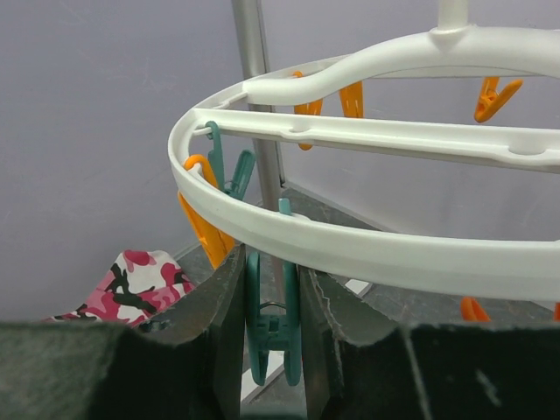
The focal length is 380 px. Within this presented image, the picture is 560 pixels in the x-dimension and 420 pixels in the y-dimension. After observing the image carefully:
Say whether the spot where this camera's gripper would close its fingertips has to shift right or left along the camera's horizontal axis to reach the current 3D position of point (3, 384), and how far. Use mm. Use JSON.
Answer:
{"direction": "left", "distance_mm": 20}

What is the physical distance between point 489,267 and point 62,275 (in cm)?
77.6

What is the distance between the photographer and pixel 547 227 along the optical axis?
0.560m

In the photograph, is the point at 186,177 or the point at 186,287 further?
the point at 186,287

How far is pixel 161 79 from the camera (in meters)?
0.702

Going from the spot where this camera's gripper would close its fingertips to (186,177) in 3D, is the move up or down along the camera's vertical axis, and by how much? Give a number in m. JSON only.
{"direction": "up", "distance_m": 0.032}

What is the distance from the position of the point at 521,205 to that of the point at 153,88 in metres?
0.652

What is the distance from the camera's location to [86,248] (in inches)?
28.51

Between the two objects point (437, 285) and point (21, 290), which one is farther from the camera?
point (21, 290)

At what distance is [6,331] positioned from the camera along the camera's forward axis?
0.033 meters

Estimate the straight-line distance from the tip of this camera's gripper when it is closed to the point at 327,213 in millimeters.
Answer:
708

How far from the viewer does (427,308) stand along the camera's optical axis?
0.615m

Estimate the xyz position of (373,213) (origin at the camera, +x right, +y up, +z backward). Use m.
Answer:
(0.201, -0.007, -0.817)

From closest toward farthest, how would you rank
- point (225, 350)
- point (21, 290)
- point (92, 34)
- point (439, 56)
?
point (225, 350)
point (439, 56)
point (92, 34)
point (21, 290)

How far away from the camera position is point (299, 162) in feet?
3.031

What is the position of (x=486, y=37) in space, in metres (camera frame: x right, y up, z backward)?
(0.103, 0.086, -0.188)

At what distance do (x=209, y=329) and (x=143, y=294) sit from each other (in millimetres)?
653

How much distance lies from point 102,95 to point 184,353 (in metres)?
0.694

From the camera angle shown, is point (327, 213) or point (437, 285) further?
point (327, 213)

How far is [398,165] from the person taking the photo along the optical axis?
27.90 inches

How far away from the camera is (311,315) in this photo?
9.7cm

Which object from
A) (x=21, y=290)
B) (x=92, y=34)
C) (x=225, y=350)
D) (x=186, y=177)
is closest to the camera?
(x=225, y=350)

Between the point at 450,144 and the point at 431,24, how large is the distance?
0.488 meters

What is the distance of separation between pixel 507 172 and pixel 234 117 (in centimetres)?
50.6

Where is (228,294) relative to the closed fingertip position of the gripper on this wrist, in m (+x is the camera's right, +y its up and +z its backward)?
(-0.010, -0.004, 0.055)

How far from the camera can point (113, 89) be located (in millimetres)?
650

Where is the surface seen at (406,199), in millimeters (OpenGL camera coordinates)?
(245, 19, -733)
